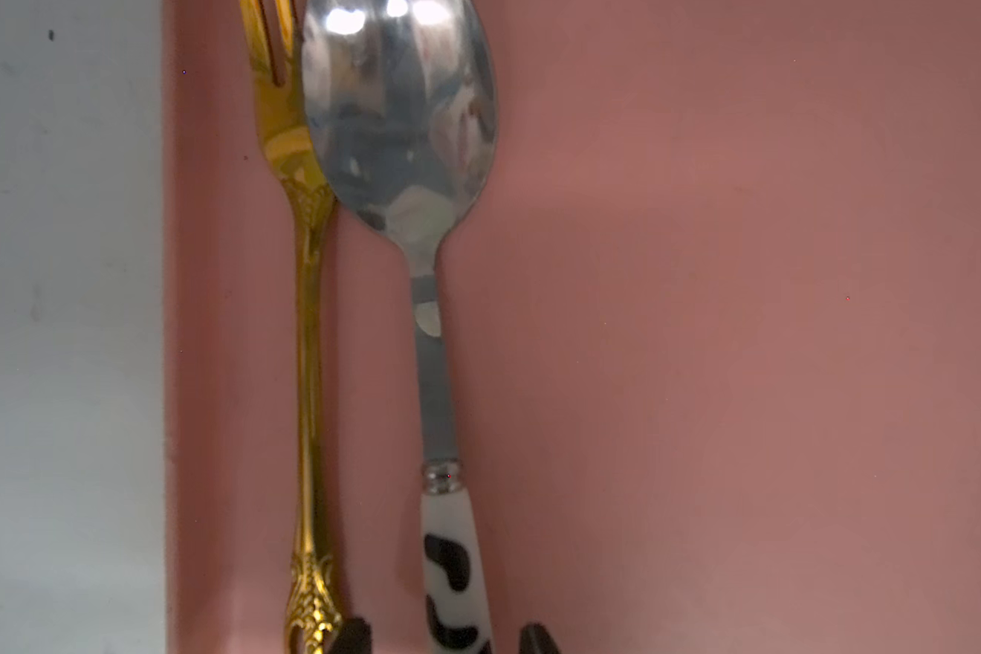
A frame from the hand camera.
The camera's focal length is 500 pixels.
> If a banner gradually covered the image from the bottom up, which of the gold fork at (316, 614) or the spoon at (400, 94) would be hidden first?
the gold fork
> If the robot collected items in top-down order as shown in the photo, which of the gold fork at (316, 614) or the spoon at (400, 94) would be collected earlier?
the spoon
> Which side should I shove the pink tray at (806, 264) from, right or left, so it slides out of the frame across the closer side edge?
left
